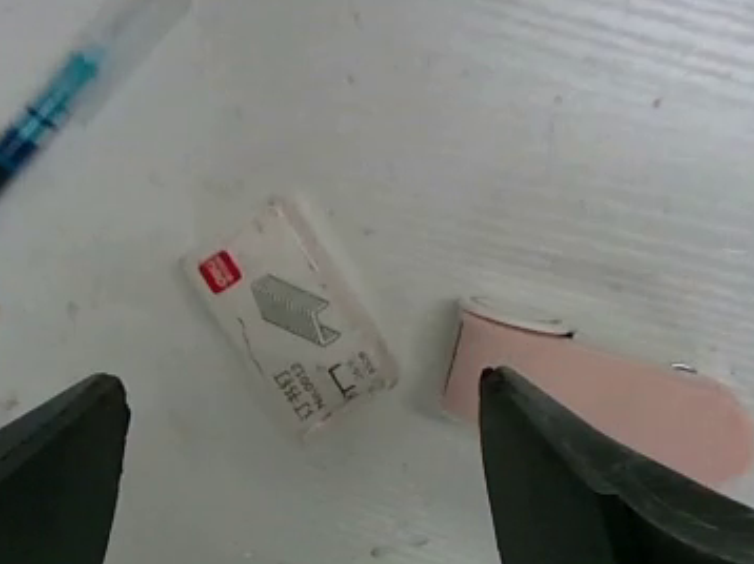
Are both of these false from the camera's view: 'the pink stapler is right of the gripper' and 'the gripper is left of the pink stapler'?
(a) yes
(b) no
b
Rotating the image by a half turn, which half holds the pink stapler, left or right?
(a) left
(b) right
a
